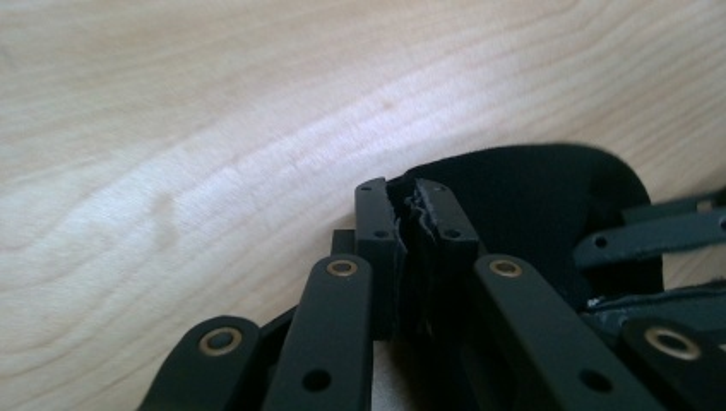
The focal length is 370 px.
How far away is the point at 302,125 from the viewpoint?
0.118 m

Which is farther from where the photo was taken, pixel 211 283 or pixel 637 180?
pixel 637 180

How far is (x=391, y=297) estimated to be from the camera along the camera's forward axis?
3.09 inches

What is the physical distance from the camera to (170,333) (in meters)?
0.098

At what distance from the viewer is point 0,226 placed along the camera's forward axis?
0.304 feet

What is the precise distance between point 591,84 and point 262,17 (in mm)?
133

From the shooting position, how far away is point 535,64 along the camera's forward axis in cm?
14.9

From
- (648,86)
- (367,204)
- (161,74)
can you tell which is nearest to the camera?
(367,204)

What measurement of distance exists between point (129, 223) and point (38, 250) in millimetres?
21

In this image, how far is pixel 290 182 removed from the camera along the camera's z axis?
114mm

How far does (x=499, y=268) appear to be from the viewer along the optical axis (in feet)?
0.241

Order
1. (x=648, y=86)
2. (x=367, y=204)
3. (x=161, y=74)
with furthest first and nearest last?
(x=648, y=86)
(x=161, y=74)
(x=367, y=204)

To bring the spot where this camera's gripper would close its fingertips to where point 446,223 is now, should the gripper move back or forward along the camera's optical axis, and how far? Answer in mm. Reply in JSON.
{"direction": "back", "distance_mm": 31}

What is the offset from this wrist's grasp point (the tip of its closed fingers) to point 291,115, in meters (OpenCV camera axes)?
(-0.032, -0.031, 0.007)

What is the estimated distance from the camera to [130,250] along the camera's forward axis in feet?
0.326

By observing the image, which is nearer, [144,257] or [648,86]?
[144,257]

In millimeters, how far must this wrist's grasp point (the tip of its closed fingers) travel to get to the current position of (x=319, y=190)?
25

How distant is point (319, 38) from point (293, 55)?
0.011 m

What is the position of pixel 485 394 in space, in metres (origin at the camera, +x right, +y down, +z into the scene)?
(0.023, 0.035, 0.068)

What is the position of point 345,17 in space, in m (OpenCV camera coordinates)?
(-0.006, -0.066, 0.130)

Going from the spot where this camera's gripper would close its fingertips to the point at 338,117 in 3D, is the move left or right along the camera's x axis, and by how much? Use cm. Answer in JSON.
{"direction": "left", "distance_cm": 1.8}

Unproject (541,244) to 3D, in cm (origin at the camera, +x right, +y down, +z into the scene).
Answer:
(5.3, 1.1, 11.0)

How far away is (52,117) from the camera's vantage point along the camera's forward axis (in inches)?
3.94

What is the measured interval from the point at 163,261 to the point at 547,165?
0.118 meters

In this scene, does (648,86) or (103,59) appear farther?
(648,86)

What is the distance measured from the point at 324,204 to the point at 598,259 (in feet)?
0.266
